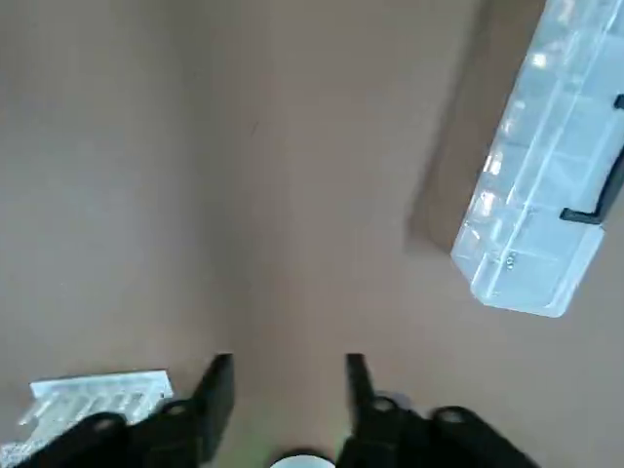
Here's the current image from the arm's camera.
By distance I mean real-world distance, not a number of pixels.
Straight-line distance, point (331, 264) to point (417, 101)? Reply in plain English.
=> The straight-line distance between point (331, 264) and point (417, 101) is 24.5 centimetres.
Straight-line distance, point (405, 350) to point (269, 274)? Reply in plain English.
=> The straight-line distance between point (405, 350) and point (269, 274) is 24.8 centimetres.
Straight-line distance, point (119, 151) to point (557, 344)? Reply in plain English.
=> The straight-line distance between point (119, 151) and point (557, 344) is 70.7 centimetres.
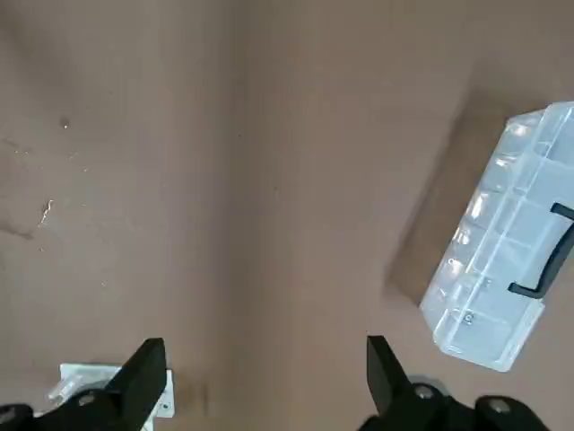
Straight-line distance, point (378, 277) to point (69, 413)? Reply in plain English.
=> The straight-line distance between point (378, 277) and point (69, 413) is 55.0 centimetres.
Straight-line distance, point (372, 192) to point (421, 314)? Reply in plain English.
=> The straight-line distance between point (372, 192) and point (421, 314) is 23.3 centimetres.
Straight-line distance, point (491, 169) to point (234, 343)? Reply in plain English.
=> The straight-line distance between point (491, 169) and point (234, 343) is 52.4 centimetres.
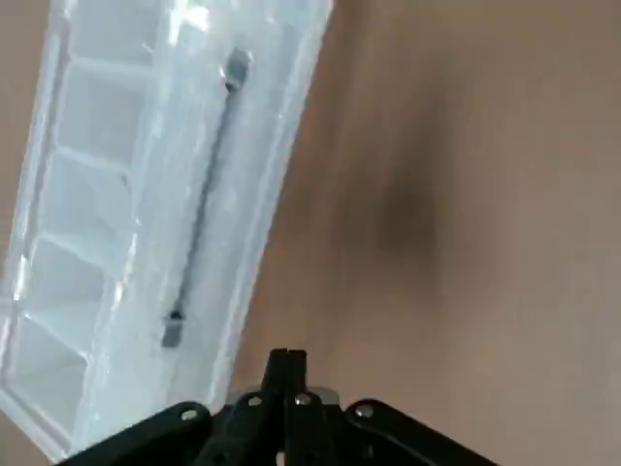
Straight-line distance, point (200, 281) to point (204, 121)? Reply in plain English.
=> The straight-line distance between point (200, 281) and point (204, 121) is 7.9 centimetres.
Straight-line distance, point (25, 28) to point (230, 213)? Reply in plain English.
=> The straight-line distance between point (25, 28) and point (230, 213) is 43.8 centimetres.
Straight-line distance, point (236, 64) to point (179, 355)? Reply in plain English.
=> The straight-line distance between point (236, 64) and point (179, 355) is 14.7 centimetres.
